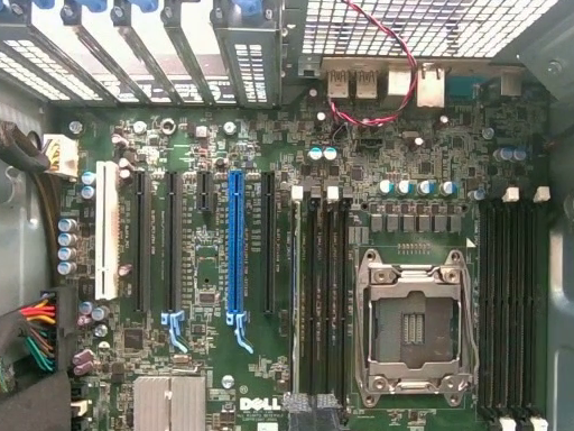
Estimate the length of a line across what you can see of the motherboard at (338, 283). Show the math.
Actual size ≈ 31.7 cm
Edge pixels: (66, 282), (545, 285)
Size in the image = √((545 − 66)² + (285 − 282)²) = 479 px
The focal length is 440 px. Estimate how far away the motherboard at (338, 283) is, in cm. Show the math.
Depth = focal length × actual size ÷ size in the image = 440 × 31.7 ÷ 479 = 29.1 cm
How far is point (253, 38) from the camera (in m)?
0.188
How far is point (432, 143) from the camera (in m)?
0.293
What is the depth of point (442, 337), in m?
0.290
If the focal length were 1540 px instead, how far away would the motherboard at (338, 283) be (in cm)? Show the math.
Depth = focal length × actual size ÷ size in the image = 1540 × 31.7 ÷ 479 = 101.9 cm
